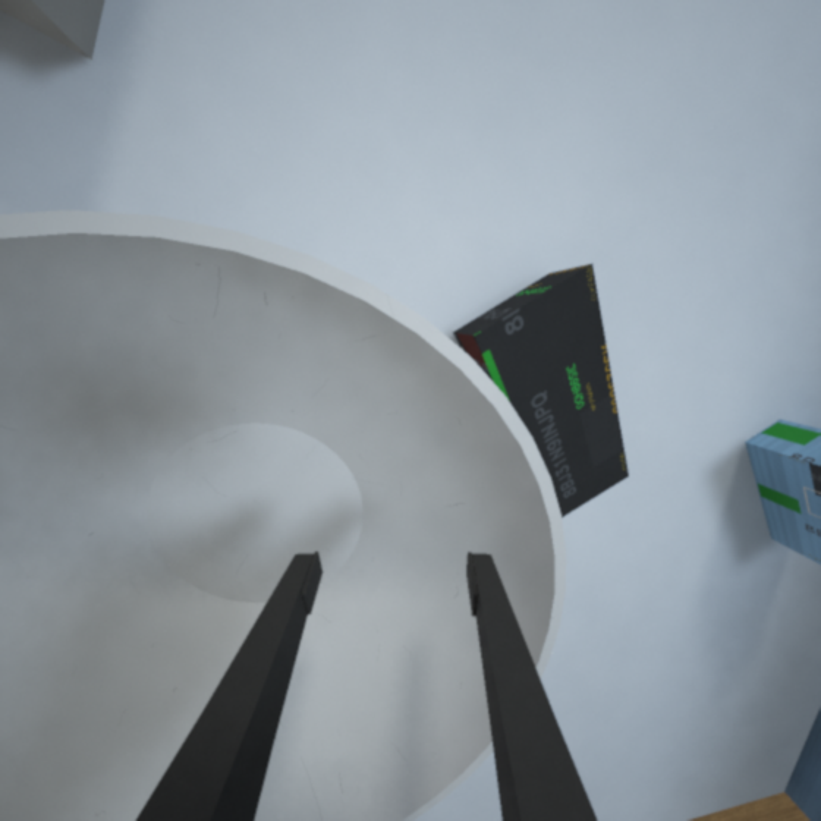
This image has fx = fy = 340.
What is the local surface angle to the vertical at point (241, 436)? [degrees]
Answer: 90
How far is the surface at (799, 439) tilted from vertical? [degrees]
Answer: 0
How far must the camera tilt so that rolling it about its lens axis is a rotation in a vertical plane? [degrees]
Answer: 72
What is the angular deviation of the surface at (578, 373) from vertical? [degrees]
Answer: 77
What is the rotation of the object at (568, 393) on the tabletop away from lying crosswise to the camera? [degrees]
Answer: 60
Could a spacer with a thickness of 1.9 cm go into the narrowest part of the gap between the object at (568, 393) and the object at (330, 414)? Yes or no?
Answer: Yes
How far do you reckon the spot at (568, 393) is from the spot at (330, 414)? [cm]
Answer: 11.3
